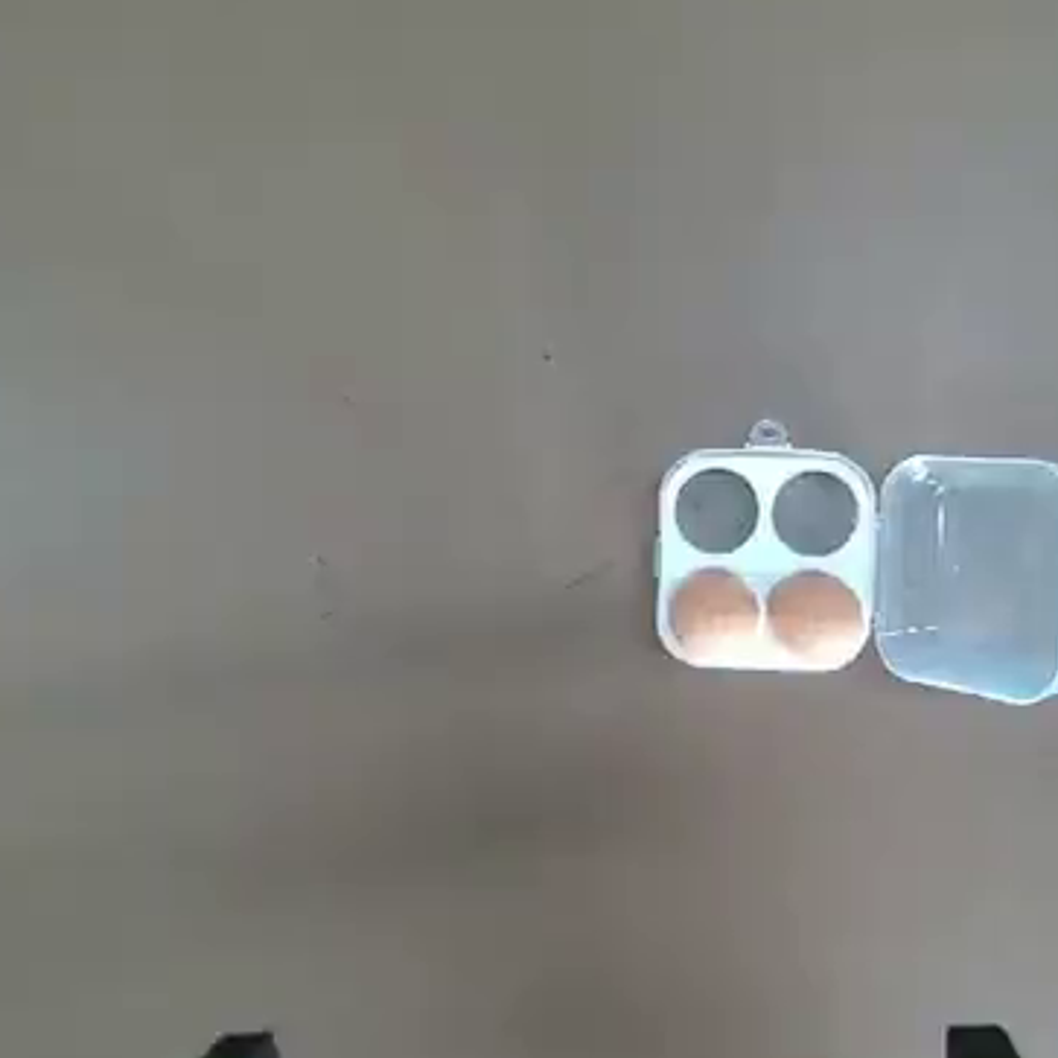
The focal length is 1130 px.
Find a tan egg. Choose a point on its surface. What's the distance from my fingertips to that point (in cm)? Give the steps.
Where the fingertips would meet: at (624, 1035), depth ~ 15.6 cm
Tan egg: at (814, 613), depth ~ 52.5 cm
Ahead = object depth - fingertip depth = 52.5 - 15.6 = 36.9 cm
Right of the fingertips ~ 6.8 cm
Down from the fingertips ~ -6.7 cm
Total distance = sqrt(ahead**2 + right**2 + down**2) = sqrt(36.9**2 + 6.8**2 + (-6.7)**2) = 38.1 cm
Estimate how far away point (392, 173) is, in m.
0.547
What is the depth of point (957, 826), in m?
0.579
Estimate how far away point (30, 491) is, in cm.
58.2
